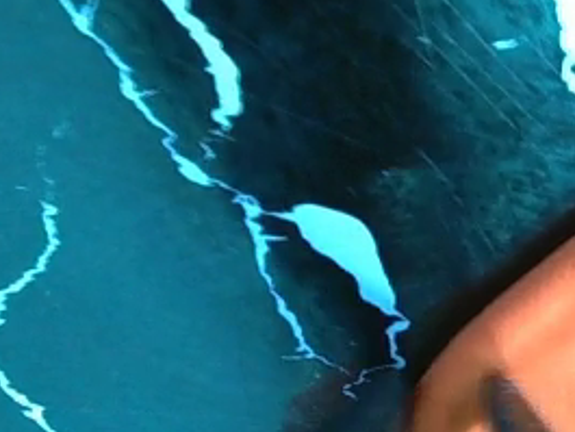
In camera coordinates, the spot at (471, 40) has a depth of 105 millimeters.
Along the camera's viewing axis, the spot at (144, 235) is 126 millimeters out.
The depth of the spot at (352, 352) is 143 millimeters.
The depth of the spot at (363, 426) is 111 millimeters.
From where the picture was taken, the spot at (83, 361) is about 144 millimeters away.
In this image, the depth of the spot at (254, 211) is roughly 123 millimeters.
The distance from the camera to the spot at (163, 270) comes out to 131 millimeters.
